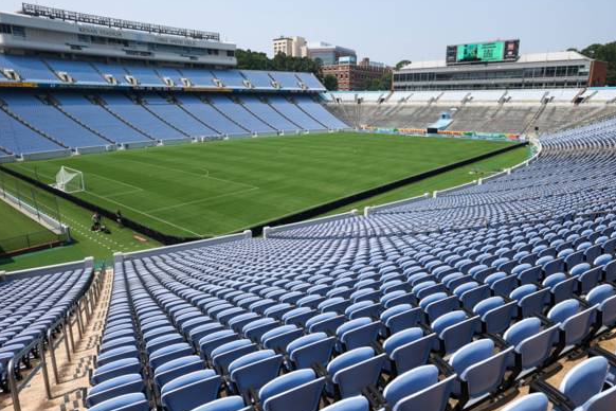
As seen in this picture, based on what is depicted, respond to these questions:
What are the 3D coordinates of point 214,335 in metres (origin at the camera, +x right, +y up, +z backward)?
(-1.40, -1.94, -6.37)

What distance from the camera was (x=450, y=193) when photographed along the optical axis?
104ft

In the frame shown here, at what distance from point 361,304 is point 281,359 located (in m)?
2.50

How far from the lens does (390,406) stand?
3854 mm

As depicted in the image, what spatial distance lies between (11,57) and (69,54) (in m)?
9.59

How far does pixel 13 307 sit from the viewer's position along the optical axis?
12.4 meters

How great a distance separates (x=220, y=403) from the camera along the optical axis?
12.8 ft

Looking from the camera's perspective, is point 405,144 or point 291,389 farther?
point 405,144

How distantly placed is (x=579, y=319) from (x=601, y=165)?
27953mm

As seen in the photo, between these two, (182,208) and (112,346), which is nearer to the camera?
(112,346)

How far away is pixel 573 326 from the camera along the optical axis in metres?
4.98

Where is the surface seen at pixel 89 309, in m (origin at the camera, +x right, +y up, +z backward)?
(-7.07, -3.37, -13.82)

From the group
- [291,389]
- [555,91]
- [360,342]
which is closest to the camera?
[291,389]

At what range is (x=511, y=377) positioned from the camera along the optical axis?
4691 millimetres

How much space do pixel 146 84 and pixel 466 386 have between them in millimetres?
80738

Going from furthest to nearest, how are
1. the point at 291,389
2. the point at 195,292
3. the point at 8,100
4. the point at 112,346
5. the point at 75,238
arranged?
1. the point at 8,100
2. the point at 75,238
3. the point at 195,292
4. the point at 112,346
5. the point at 291,389

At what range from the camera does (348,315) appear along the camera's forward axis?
6812mm

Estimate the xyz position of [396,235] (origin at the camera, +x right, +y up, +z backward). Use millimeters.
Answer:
(3831, -1294, -17930)

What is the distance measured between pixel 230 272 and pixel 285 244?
6.43 m

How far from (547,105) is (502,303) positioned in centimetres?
8130

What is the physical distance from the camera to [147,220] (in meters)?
28.9

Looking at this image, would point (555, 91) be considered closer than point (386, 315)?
No

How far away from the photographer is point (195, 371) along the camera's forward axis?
5.17 meters
